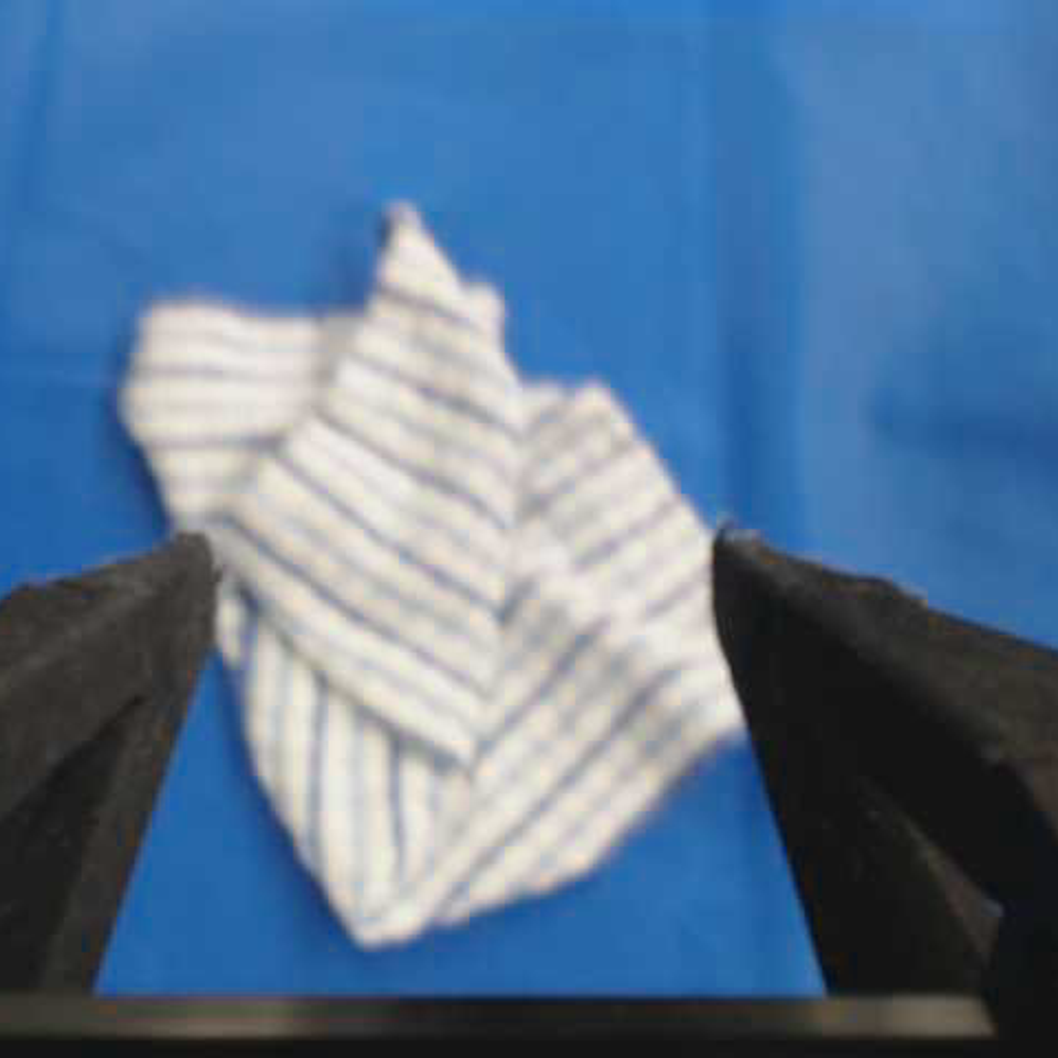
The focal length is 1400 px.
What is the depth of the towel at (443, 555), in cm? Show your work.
Physical span ≈ 22.2 cm
Opposite edges: (345, 310), (573, 879)
Span in the image = √((573 − 345)² + (879 − 310)²) = 613 px
Depth = focal length × physical span ÷ span in the image = 1400 × 22.2 ÷ 613 = 50.7 cm
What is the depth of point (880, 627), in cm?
12.2
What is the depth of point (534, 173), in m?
0.568
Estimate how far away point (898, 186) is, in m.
0.573
